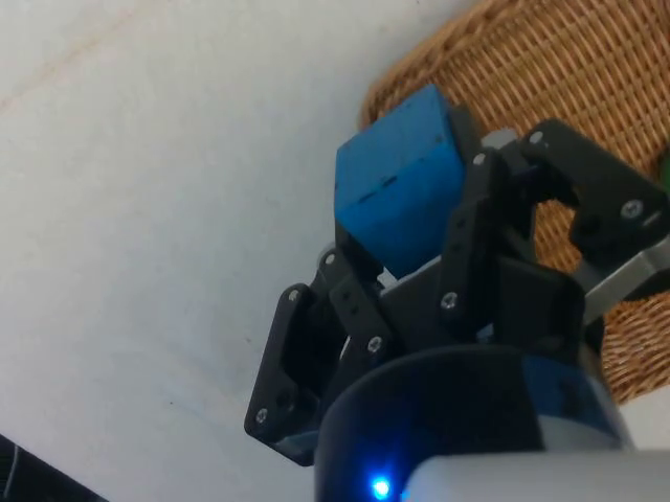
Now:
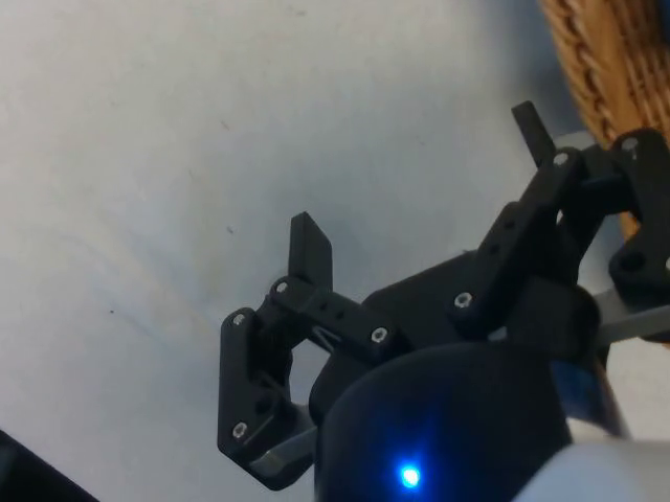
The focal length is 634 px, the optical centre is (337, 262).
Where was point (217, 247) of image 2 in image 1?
[239, 351]
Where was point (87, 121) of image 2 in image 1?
[139, 281]
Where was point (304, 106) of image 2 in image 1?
[284, 255]
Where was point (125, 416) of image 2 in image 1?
[190, 477]
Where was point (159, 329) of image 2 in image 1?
[206, 412]
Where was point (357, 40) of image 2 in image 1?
[313, 213]
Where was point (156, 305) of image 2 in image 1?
[202, 395]
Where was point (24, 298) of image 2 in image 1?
[107, 399]
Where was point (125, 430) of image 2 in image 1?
[191, 487]
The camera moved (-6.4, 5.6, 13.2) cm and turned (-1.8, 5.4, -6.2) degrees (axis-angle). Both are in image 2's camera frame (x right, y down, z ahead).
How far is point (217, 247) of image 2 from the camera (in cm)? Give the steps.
Match in image 1: (239, 351)
Lens distortion: small
Without the rotation = (239, 351) rotated by (1.8, -5.4, 6.2) degrees = (169, 318)
Parallax in y = 318 - 247 = 71 px
Pixels from centre = 318 - 262 = 56 px
Depth = (focal length · move down - pixels from centre · move ahead) / parallax = (634 · 5.6 - 56 · 13.2) / 71 = (3550.4 - 739.2) / 71 = 2811.2 / 71 = 39.6 cm
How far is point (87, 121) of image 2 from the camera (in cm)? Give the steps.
Match in image 1: (139, 281)
Lens distortion: small
Without the rotation = (139, 281) rotated by (1.8, -5.4, 6.2) degrees = (71, 236)
Parallax in y = 236 - 121 = 115 px
Pixels from centre = 236 - 262 = -26 px
Depth = (focal length · move down - pixels from centre · move ahead) / parallax = (634 · 5.6 - (-26) · 13.2) / 115 = (3550.4 - (-343.2)) / 115 = 3893.6 / 115 = 33.9 cm
